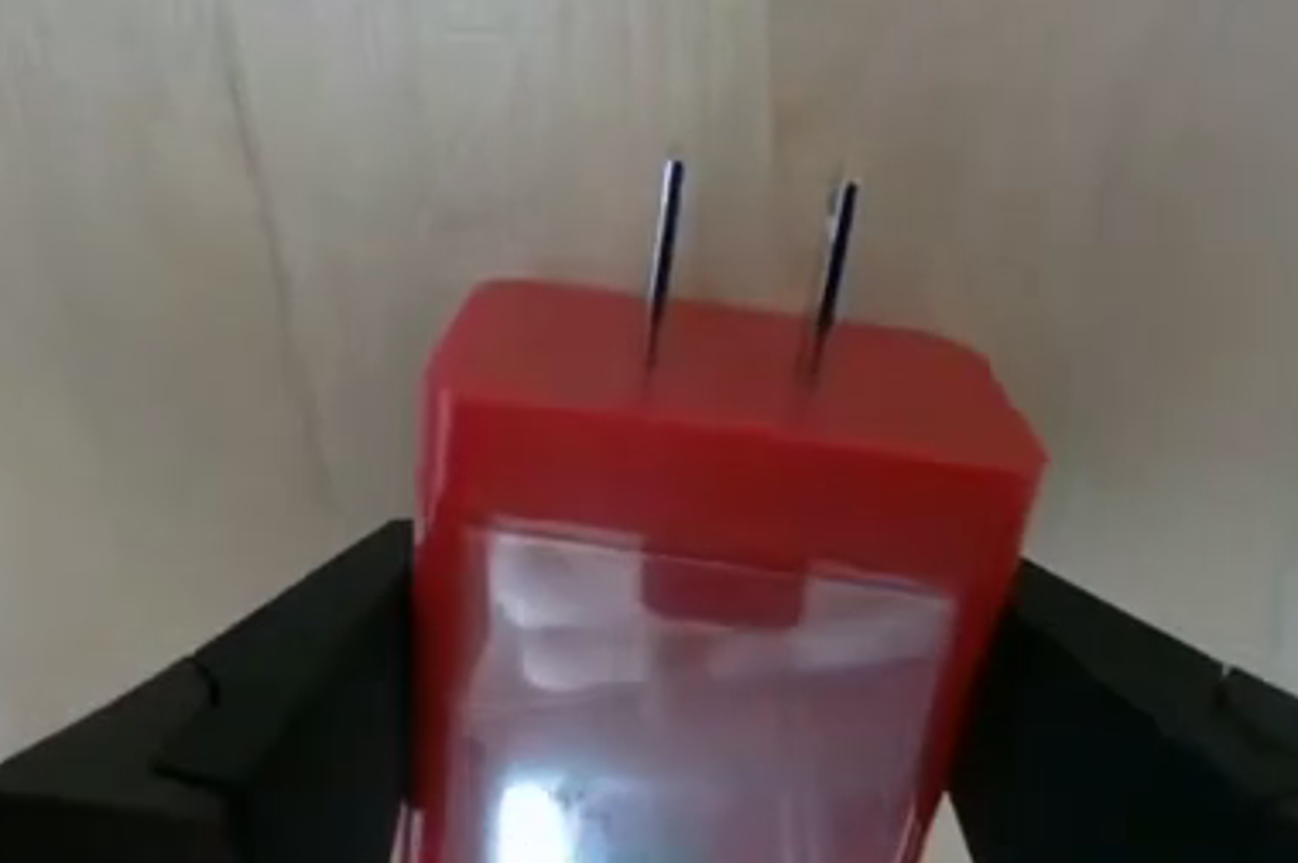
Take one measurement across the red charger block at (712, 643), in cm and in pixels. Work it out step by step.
True size ≈ 4.3 cm
Opposite edges: (417, 605), (971, 678)
Apparent size = √((971 - 417)² + (678 - 605)²) = 559 px
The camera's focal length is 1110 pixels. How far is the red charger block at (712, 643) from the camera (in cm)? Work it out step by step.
Distance = focal length × true size / apparent size = 1110 × 4.3 / 559 = 8.5 cm
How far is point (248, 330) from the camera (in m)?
0.110
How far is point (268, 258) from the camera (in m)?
0.107
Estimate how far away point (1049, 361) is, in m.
0.102
